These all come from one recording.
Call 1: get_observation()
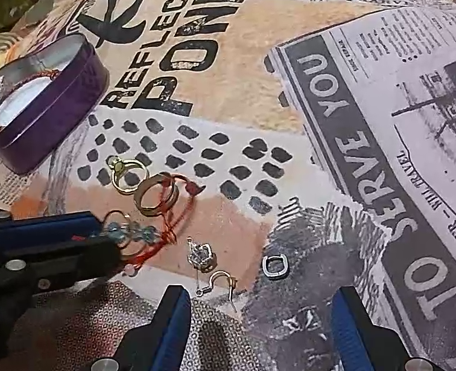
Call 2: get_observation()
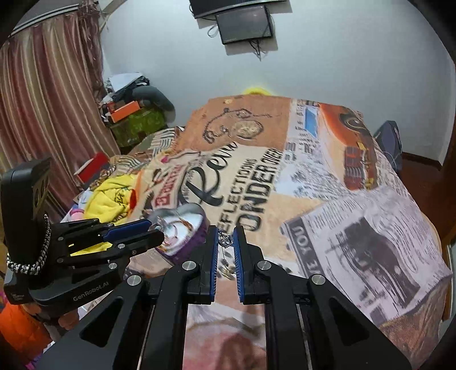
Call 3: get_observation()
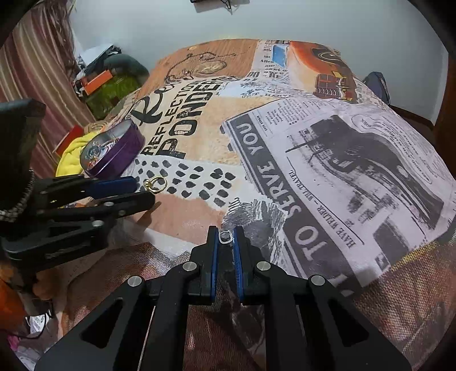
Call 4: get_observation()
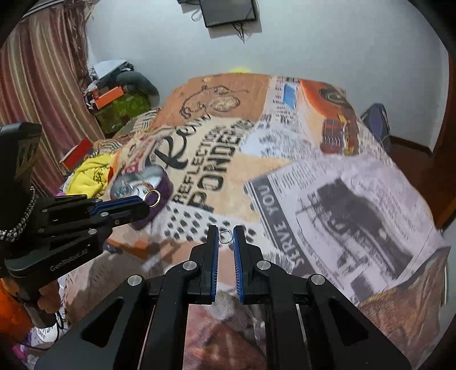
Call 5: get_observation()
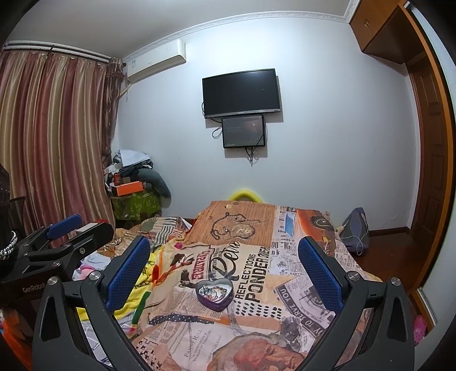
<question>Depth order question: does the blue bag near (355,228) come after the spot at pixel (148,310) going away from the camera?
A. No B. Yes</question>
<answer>B</answer>
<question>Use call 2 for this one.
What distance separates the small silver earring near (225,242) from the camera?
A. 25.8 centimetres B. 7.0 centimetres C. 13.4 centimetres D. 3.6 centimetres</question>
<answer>A</answer>
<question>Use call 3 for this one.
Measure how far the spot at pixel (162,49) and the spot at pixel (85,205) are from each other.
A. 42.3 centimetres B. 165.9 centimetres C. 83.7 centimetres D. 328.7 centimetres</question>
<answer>B</answer>
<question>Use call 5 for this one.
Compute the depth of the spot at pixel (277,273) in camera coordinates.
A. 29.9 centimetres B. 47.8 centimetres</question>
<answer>B</answer>
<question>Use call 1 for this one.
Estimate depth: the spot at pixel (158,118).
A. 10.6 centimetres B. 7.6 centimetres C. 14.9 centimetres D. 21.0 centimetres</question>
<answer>D</answer>
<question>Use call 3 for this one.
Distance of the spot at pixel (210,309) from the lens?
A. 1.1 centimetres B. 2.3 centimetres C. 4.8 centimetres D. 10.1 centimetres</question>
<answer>D</answer>
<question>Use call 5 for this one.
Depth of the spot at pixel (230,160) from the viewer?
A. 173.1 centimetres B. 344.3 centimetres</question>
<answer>A</answer>
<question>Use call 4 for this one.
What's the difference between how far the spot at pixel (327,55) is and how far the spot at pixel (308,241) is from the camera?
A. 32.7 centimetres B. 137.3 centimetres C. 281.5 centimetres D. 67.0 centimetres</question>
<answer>D</answer>
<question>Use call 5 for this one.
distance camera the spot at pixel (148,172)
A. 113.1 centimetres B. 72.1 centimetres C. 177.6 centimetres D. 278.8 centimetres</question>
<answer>C</answer>
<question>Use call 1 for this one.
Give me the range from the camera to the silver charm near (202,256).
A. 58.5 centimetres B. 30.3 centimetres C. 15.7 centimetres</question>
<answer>C</answer>
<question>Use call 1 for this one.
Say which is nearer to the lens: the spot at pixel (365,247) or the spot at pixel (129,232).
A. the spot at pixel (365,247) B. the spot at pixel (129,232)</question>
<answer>A</answer>
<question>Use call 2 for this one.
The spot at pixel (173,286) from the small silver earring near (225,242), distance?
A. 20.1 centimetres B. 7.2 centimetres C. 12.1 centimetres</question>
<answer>A</answer>
